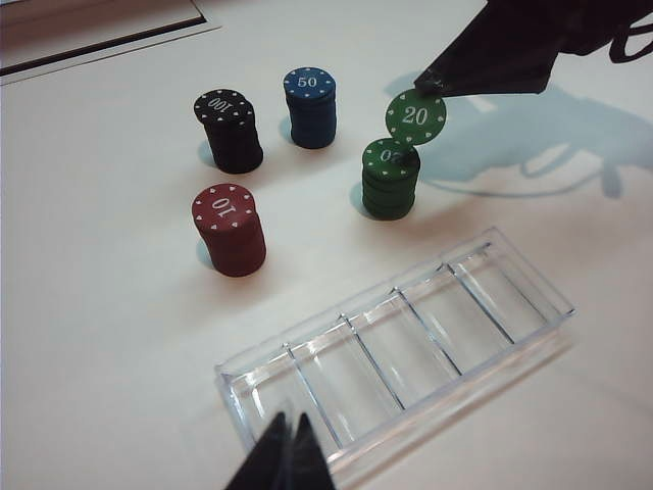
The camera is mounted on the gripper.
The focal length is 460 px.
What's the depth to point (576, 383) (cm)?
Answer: Its depth is about 27.9 cm.
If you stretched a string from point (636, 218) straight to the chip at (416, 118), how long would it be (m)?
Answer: I get 0.194 m.
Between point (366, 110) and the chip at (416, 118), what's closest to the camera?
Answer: Looks like the chip at (416, 118).
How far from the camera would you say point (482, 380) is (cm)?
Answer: I'd say 28.0 cm.
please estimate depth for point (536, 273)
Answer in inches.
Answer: 12.8 in.
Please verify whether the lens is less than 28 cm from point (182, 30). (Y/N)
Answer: N
